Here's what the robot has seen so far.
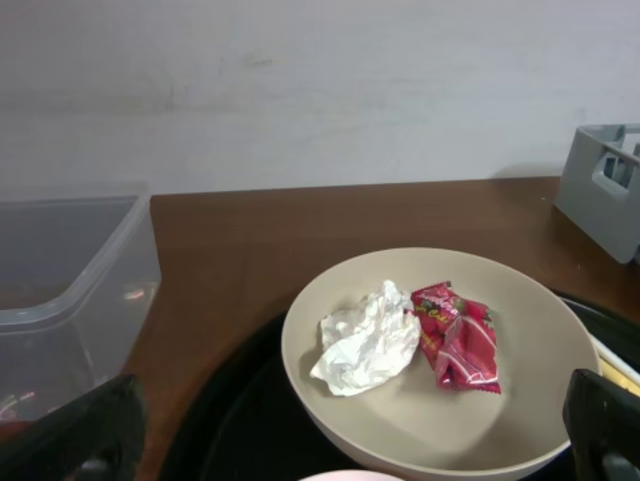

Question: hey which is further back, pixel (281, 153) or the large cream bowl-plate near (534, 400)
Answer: Pixel (281, 153).

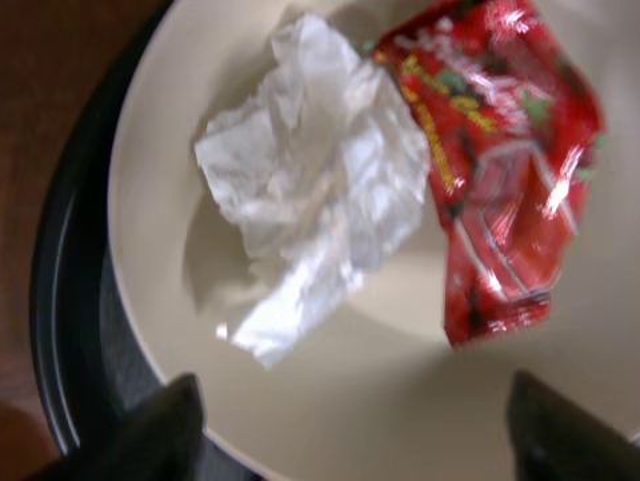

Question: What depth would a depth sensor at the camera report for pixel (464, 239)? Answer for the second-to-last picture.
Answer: Roughly 47.8 centimetres.

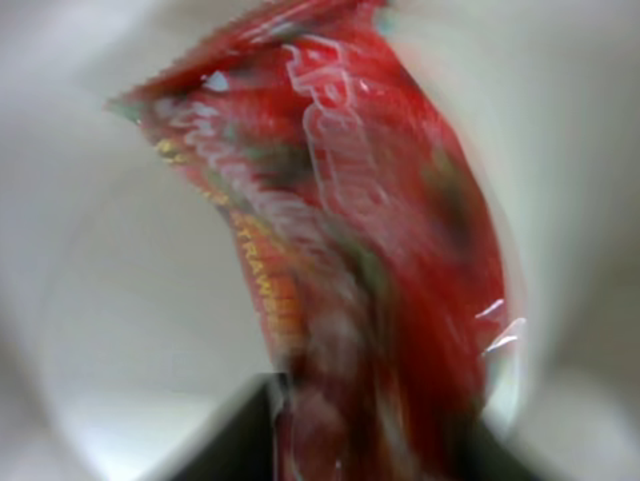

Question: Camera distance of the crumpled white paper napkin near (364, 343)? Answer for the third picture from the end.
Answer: Roughly 28.1 centimetres.

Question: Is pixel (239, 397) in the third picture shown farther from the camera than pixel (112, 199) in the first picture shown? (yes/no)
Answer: No.

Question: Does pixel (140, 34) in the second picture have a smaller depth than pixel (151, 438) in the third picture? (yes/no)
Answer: No.

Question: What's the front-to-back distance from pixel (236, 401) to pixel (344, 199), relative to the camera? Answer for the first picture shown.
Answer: Roughly 28.7 centimetres.

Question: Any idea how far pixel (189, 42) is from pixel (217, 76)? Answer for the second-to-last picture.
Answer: Roughly 1.3 centimetres.

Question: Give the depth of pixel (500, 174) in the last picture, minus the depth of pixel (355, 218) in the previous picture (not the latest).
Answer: -3.1 centimetres.

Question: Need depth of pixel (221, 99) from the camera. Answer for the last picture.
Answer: Roughly 9.1 centimetres.

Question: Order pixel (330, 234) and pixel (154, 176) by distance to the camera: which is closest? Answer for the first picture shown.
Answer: Pixel (330, 234).

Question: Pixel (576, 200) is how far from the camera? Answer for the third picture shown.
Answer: Roughly 9.7 centimetres.

